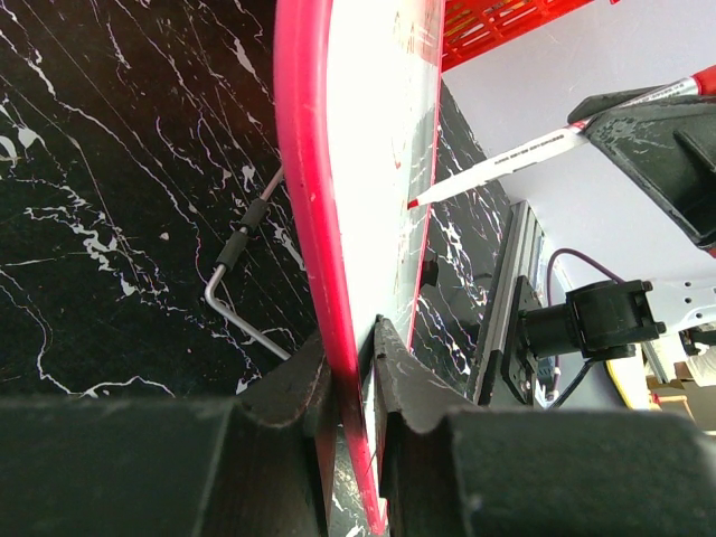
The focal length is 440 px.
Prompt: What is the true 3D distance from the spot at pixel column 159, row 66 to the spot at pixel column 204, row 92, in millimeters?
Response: 30mm

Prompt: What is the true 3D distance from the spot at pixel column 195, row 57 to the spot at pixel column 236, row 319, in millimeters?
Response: 180mm

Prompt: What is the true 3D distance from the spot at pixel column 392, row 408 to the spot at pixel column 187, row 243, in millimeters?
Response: 202mm

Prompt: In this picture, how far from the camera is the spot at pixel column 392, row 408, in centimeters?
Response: 7.8cm

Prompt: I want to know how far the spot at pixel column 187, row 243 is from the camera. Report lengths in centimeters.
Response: 24.7cm

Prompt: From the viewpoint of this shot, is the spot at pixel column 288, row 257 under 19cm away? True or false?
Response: false

